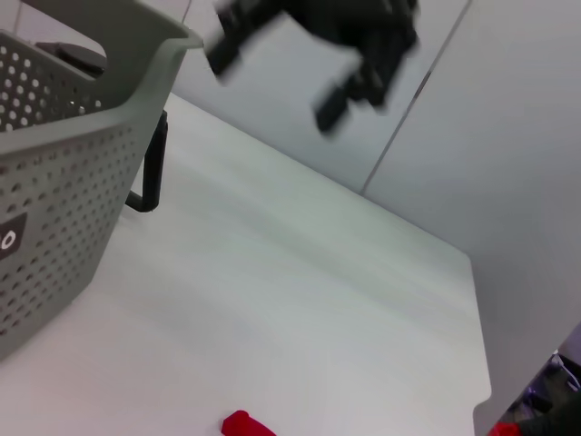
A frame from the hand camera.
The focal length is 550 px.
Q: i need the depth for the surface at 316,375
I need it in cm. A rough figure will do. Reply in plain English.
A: The surface at 316,375 appears at a camera distance of 43 cm.
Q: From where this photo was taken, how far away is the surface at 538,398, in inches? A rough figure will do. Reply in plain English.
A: The surface at 538,398 appears at a camera distance of 83 in.
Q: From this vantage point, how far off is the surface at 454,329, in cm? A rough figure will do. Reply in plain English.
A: The surface at 454,329 appears at a camera distance of 62 cm.
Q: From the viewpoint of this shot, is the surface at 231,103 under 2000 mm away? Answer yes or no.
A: yes
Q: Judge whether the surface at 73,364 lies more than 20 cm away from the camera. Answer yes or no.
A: yes
